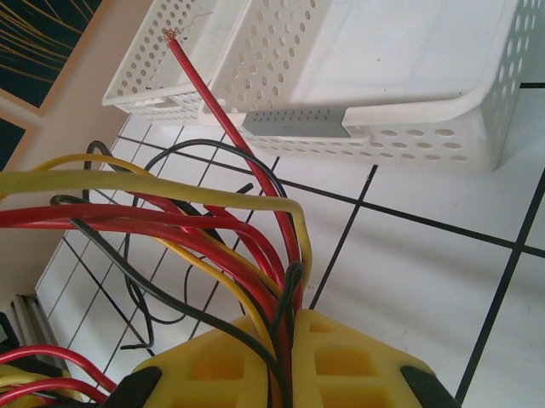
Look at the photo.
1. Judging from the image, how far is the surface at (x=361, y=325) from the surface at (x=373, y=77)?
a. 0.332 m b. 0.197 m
b
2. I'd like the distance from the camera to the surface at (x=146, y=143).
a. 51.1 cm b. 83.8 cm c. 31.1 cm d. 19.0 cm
a
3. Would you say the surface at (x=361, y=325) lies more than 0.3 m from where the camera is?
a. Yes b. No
b
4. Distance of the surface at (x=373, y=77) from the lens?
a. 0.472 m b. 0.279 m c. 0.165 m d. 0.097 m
b
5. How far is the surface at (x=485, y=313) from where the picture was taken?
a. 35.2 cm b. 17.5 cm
b
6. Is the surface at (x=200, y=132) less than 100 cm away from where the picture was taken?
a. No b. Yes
b
